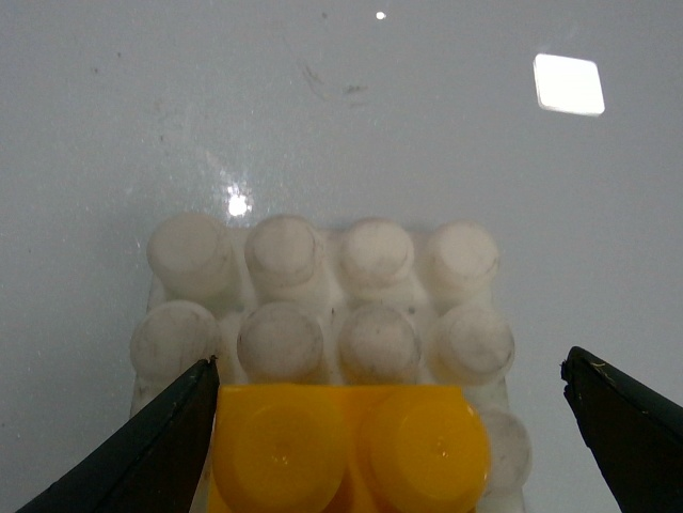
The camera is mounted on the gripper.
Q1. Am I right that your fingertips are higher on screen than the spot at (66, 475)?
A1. Yes.

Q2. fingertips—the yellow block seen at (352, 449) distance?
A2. 0.9 in in a straight line.

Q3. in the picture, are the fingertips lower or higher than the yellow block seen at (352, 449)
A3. In the picture, the fingertips appear higher than the yellow block seen at (352, 449).

